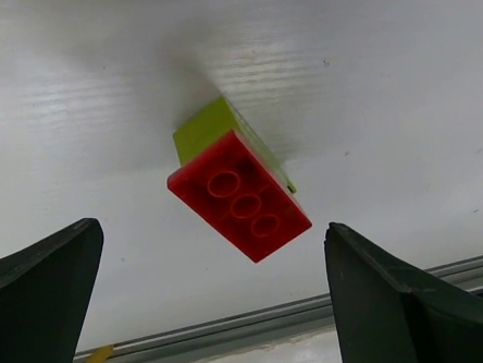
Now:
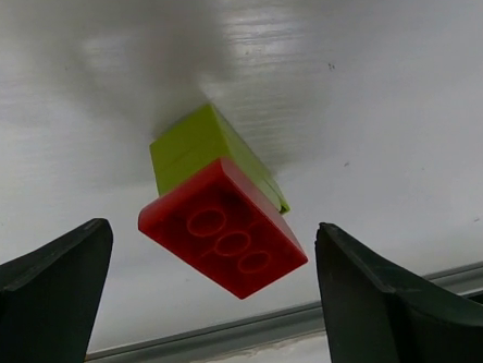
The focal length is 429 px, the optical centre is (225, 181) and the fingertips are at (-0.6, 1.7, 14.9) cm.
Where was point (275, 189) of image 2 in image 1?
[283, 172]
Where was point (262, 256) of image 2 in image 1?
[272, 220]
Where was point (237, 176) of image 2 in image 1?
[248, 145]
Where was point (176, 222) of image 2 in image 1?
[198, 183]
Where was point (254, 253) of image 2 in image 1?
[264, 216]
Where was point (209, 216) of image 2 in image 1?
[226, 178]
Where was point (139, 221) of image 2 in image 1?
[168, 181]
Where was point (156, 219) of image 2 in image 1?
[182, 178]
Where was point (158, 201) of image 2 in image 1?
[182, 167]
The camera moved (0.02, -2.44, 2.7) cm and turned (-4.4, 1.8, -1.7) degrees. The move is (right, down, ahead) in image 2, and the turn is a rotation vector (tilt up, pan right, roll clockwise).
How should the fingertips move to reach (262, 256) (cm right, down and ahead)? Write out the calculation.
In image 1: (272, 220)
Lens distortion: small
With the camera's turn undone = (272, 220) rotated by (4.4, -1.8, 1.7) degrees = (258, 188)
Shift in y = 188 - 256 = -68 px
Pixels from centre = 188 - 181 = 7 px
Depth = (focal length · move down - pixels from centre · move ahead) / shift = (429 · (-2.44) - 7 · 2.7) / (-68) = (-1046.76 - 18.9) / (-68) = -1065.66 / (-68) = 15.7 cm
Right of the camera = (x - centre x) · depth / focal length = (262 - 225) · 15.7 / 429 = 1.4 cm
Down from the camera = (y - centre y) · depth / focal length = (256 - 181) · 15.7 / 429 = 2.7 cm
Offset = (right, down, depth) - fingertips = (1.4, 2.7, 15.7) - (-0.6, 1.7, 14.9) = (2.0, 1.0, 0.8) cm
Between the fingers? maybe
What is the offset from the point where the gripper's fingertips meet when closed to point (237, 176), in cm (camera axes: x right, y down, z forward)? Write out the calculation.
In image 1: (248, 145)
Lens distortion: small
With the camera's turn undone = (248, 145) rotated by (4.4, -1.8, 1.7) degrees = (236, 112)
Shift in y = 112 - 176 = -64 px
Pixels from centre = 112 - 181 = -69 px
Depth = (focal length · move down - pixels from centre · move ahead) / shift = (429 · (-2.44) - (-69) · 2.7) / (-64) = (-1046.76 - (-186.3)) / (-64) = -860.46 / (-64) = 13.4 cm
Right of the camera = (x - centre x) · depth / focal length = (237 - 225) · 13.4 / 429 = 0.4 cm
Down from the camera = (y - centre y) · depth / focal length = (176 - 181) · 13.4 / 429 = -0.2 cm
Offset = (right, down, depth) - fingertips = (0.4, -0.2, 13.4) - (-0.6, 1.7, 14.9) = (1.0, -1.9, -1.5) cm
Between the fingers? no
